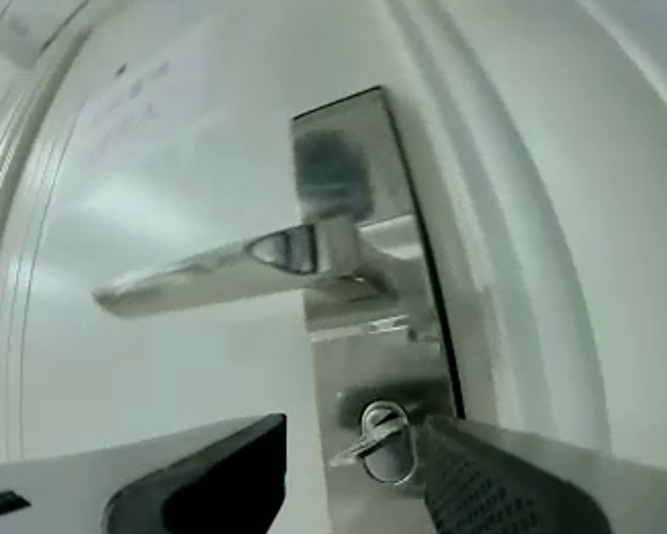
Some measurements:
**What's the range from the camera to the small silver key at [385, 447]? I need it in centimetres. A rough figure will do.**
13 cm

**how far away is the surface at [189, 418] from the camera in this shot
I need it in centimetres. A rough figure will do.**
18 cm

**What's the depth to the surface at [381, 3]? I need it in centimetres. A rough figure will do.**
18 cm

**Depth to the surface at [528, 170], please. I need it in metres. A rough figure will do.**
0.11 m

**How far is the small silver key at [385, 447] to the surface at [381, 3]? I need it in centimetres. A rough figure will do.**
27 cm

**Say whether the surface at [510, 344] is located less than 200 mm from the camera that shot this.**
yep

